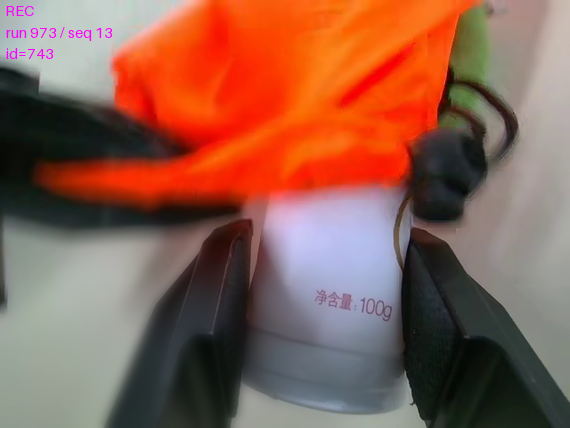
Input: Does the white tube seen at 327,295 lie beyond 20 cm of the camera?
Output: no
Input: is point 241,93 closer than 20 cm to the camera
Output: yes
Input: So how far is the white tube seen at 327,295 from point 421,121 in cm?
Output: 4.8
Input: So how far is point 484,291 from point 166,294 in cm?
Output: 6.0
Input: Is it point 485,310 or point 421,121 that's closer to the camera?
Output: point 485,310
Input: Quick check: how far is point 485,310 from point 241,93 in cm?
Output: 6.9
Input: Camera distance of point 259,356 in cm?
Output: 7.6
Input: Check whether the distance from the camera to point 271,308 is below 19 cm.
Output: yes
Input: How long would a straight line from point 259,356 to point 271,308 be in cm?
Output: 1.1
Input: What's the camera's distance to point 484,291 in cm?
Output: 6.6
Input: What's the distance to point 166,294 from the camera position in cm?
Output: 6.7
